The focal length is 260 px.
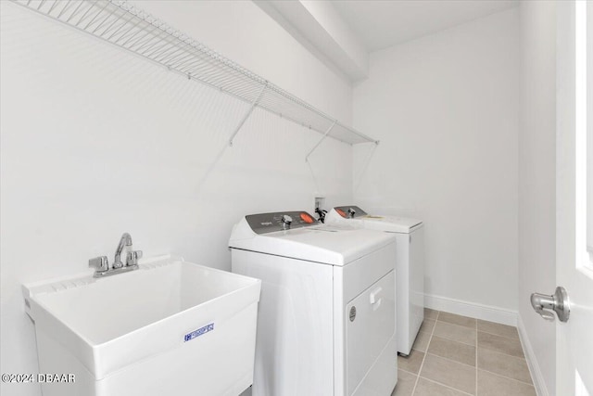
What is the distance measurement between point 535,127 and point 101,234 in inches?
97.6

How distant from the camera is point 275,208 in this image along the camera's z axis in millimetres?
1951

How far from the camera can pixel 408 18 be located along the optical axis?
2.48m

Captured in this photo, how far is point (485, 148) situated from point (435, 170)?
18.1 inches

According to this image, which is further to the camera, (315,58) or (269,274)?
(315,58)

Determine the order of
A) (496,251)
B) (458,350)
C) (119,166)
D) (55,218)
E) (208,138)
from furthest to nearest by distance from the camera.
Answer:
(496,251), (458,350), (208,138), (119,166), (55,218)

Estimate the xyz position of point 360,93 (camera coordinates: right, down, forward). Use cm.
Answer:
(78, -127, 316)

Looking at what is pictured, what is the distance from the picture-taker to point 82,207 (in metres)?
1.00

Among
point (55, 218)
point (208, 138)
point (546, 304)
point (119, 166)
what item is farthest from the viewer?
point (208, 138)

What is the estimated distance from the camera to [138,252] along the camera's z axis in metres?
1.12

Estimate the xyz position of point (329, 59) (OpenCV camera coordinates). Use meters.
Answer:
(0.34, -1.41, 2.67)

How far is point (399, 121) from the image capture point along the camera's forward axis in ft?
9.55

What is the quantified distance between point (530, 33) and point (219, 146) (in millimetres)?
2285

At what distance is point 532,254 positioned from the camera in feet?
5.74

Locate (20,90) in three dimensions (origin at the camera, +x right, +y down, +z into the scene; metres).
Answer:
(-0.91, -0.35, 0.86)

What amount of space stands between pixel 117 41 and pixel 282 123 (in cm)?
115

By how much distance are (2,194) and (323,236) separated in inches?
49.5

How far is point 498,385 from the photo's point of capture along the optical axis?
1.67 metres

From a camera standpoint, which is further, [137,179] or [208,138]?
[208,138]

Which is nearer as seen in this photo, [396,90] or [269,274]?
[269,274]

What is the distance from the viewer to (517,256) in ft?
7.77

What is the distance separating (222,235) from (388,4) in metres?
2.40

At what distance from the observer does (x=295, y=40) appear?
2188mm
